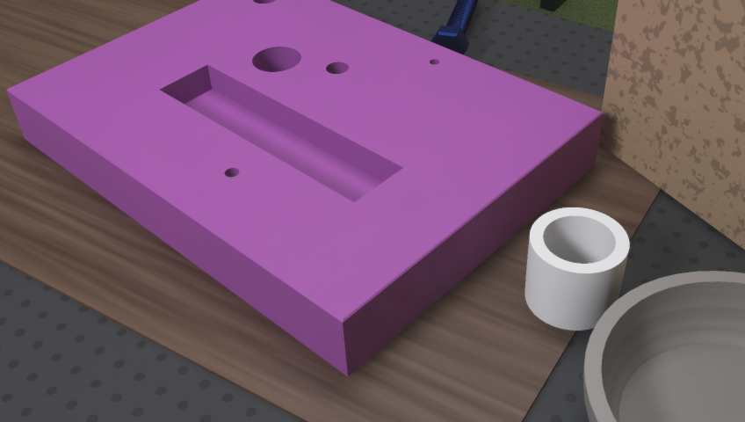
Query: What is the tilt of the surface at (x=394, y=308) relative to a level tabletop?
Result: 90°
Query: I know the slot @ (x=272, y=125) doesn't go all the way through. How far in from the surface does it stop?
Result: 0.012 m
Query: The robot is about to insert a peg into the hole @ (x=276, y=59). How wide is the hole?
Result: 0.021 m
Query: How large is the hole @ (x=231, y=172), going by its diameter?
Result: 0.005 m
